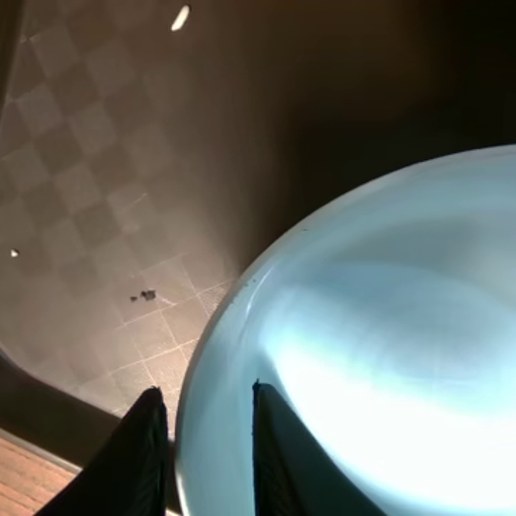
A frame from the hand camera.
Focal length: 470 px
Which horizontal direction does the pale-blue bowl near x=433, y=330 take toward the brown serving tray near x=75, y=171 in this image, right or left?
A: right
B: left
B
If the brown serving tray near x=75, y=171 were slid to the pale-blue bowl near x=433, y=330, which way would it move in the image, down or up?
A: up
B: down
B
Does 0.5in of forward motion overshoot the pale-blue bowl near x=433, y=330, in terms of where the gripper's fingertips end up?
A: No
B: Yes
A
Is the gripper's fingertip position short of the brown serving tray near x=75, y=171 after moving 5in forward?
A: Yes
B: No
B
